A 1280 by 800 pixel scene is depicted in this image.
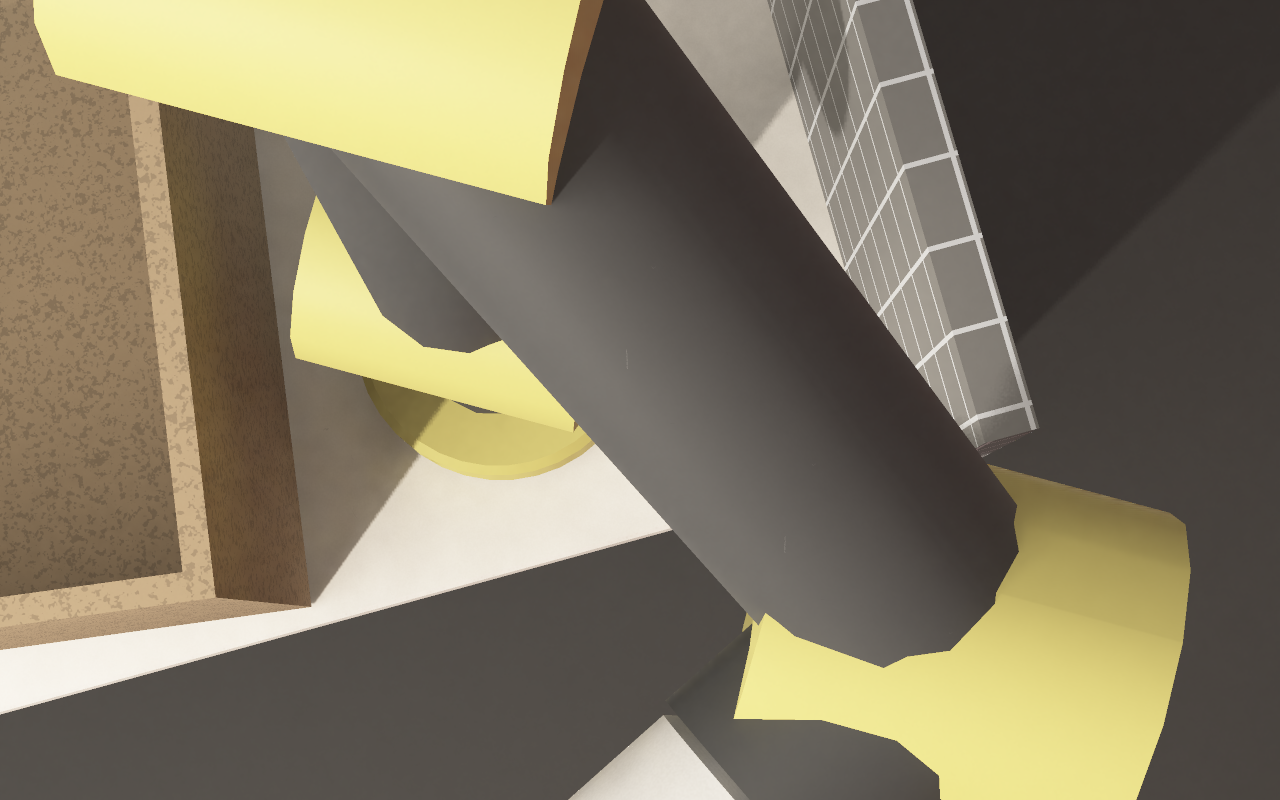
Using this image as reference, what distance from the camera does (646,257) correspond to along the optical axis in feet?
1.49

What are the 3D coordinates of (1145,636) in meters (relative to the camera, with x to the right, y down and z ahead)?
(0.128, 0.060, 0.537)

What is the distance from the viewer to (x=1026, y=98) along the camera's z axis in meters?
1.83

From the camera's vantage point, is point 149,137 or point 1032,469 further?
point 1032,469

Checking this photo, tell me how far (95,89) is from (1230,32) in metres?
1.17

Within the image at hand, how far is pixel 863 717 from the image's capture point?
21.35 inches

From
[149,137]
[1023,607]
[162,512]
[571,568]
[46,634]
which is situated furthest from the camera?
[571,568]

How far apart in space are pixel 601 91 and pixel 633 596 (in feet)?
4.48

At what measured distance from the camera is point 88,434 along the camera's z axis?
95.5cm

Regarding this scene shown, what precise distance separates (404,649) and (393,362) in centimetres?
106.2

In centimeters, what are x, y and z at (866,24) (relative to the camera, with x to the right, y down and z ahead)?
(8.2, -13.5, 76.4)

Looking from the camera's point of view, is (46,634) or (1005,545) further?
(46,634)

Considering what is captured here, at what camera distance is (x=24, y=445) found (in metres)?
0.95

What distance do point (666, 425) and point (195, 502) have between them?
0.983ft

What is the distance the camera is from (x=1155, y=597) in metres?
0.54

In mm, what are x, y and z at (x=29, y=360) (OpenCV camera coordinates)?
(-276, -18, 959)

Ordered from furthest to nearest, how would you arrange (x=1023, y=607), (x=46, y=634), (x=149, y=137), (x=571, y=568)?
(x=571, y=568) > (x=46, y=634) > (x=149, y=137) > (x=1023, y=607)

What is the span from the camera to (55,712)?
5.808 feet

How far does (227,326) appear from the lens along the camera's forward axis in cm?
83.0

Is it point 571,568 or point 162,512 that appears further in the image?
point 571,568

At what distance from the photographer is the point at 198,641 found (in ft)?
3.12

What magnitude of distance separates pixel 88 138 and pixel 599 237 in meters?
0.58

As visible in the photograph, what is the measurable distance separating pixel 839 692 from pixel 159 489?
1.612ft
